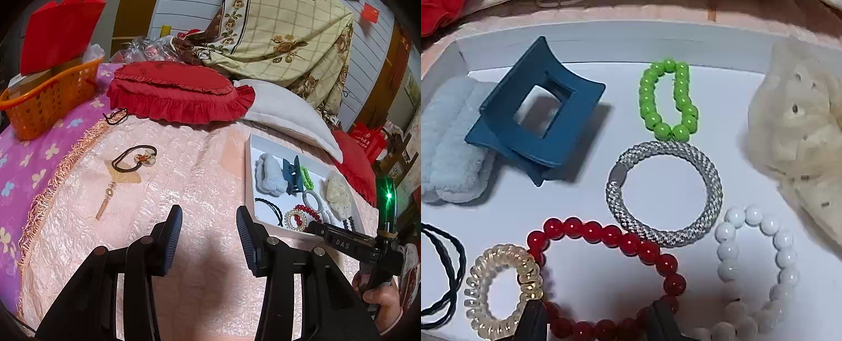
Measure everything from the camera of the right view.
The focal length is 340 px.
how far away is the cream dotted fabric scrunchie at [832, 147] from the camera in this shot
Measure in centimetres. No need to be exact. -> 15
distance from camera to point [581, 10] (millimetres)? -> 309
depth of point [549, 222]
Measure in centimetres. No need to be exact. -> 16
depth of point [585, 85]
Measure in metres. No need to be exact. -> 0.19
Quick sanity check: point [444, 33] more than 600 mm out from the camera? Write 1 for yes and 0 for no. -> 0
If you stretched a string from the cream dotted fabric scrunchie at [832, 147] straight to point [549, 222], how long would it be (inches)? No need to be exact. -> 6
